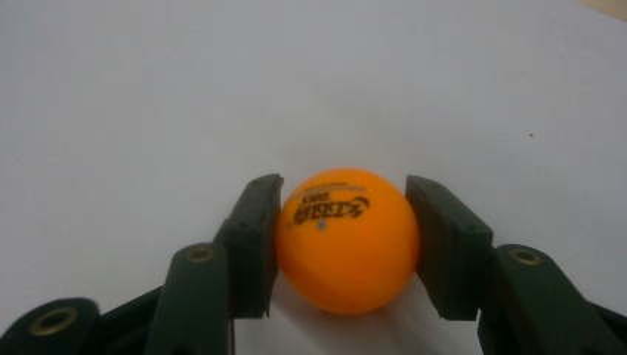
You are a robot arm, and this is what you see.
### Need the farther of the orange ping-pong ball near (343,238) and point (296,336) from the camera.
point (296,336)

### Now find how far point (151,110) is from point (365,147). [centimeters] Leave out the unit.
9.8

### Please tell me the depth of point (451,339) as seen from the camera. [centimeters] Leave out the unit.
10.1

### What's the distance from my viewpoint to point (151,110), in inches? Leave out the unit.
5.7

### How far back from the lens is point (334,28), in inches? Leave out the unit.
7.0

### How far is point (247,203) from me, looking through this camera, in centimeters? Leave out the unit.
8.1

